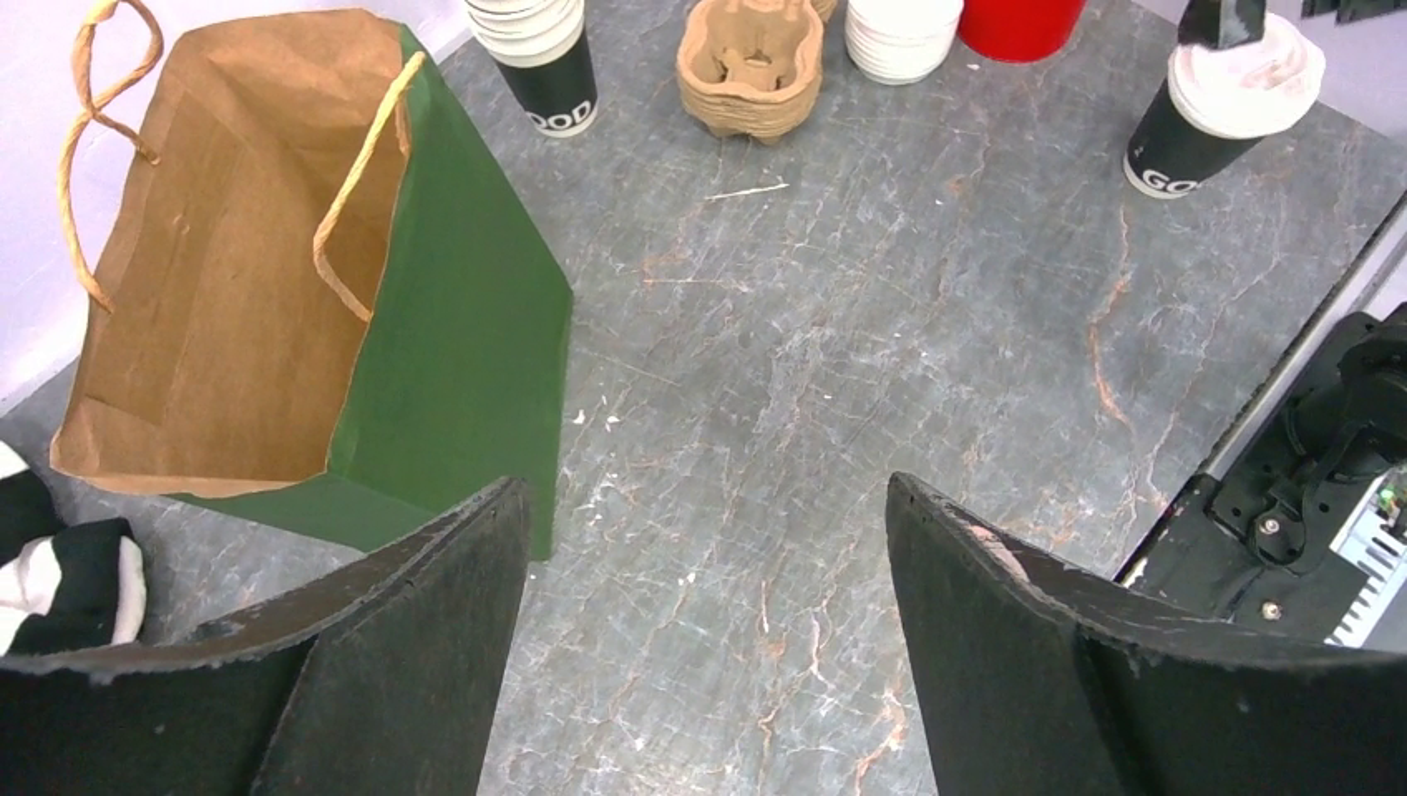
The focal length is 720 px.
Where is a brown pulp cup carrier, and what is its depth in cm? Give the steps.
Position in the image: (749, 48)
Endpoints: (677, 72), (820, 72)
Span in pixels = 820 - 677 = 143 px
Real span ≈ 10.7 cm
Distance from the camera = focal length · real span / span in pixels = 720 · 10.7 / 143 = 53.9 cm
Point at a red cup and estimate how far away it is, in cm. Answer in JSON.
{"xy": [1017, 32], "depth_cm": 59.2}
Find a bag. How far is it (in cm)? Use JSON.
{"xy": [319, 380], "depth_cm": 41.9}
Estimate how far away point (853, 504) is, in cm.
50.2
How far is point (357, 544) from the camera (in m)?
0.377
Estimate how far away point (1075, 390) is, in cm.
51.9
